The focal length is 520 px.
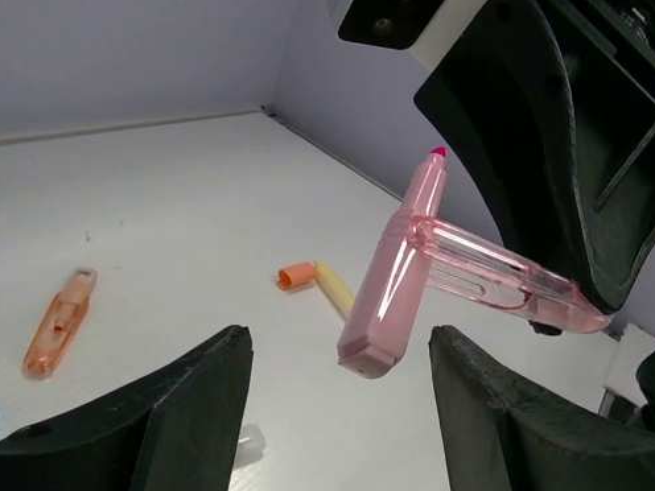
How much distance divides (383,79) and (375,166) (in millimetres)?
145

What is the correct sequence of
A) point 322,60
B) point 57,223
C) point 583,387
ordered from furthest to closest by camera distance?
point 322,60
point 583,387
point 57,223

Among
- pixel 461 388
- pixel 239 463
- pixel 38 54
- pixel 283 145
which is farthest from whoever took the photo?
pixel 283 145

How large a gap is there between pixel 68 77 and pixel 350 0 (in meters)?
0.588

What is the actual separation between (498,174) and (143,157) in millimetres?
590

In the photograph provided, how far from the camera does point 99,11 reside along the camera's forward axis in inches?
26.38

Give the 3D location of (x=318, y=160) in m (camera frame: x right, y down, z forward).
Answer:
(-0.013, -0.138, 0.856)

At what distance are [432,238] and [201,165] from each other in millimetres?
625

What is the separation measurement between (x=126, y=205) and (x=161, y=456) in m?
0.555

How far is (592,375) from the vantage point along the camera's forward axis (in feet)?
1.967

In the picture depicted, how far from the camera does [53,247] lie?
0.507 metres

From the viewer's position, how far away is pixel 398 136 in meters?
0.872

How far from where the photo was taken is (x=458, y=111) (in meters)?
0.212

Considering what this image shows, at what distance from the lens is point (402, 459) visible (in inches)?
16.55

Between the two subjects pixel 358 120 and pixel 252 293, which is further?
pixel 358 120

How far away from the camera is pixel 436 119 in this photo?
0.728 feet

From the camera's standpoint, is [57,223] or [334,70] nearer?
[57,223]

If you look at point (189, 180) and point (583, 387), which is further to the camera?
point (189, 180)

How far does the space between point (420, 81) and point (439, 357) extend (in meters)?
0.758

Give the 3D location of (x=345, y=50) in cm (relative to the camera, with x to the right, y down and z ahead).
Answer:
(3.1, -32.6, 88.6)

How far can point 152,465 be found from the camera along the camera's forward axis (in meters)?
0.080

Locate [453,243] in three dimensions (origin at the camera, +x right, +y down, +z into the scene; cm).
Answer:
(3.6, -0.1, 14.5)

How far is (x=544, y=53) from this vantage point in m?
0.178
